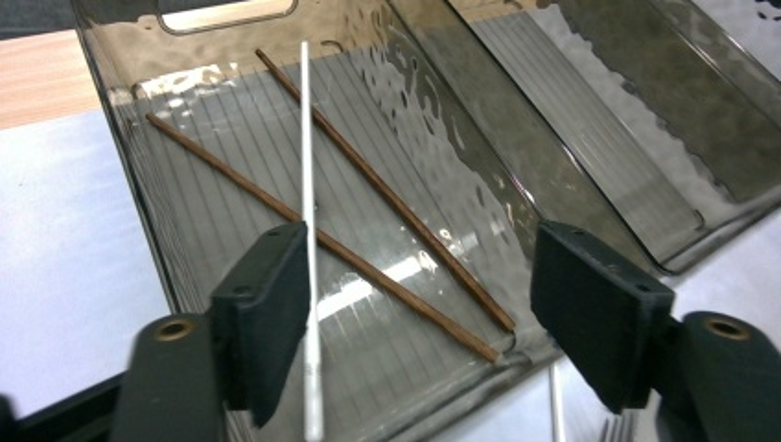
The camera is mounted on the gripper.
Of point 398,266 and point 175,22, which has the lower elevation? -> Point 398,266.
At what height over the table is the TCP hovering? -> 120 mm.
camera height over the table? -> 222 mm.
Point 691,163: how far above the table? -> 24 mm.
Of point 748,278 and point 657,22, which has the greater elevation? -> Point 657,22.
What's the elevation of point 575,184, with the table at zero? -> 68 mm.
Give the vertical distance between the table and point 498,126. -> 49 mm.
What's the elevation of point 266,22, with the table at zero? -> 25 mm.
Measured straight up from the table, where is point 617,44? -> 42 mm.
